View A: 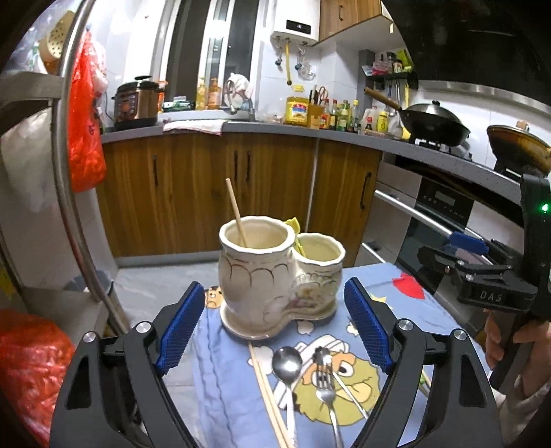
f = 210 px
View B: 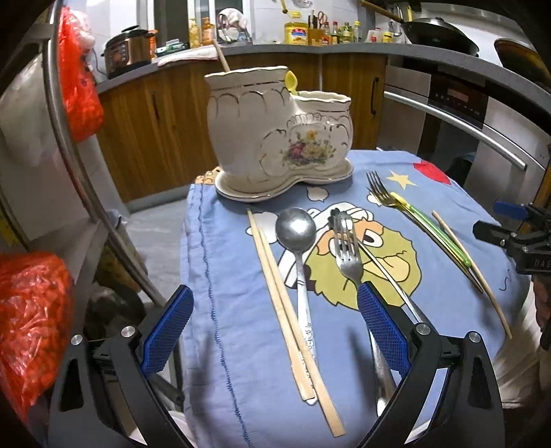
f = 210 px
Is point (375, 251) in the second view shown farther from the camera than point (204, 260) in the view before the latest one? No.
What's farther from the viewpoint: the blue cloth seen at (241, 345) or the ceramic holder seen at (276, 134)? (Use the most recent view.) The ceramic holder.
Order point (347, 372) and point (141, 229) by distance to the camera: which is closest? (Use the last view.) Point (347, 372).
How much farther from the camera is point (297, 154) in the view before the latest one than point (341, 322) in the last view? 0.939m.
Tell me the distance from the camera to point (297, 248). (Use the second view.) 0.195m.
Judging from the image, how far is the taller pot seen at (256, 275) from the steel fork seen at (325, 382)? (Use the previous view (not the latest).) 0.169m.
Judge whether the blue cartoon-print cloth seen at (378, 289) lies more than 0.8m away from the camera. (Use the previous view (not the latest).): No.
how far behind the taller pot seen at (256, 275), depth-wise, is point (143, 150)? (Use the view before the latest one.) 0.599m.
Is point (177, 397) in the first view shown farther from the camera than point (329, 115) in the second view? Yes.
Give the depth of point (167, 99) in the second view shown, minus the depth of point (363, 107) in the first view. -0.499m.
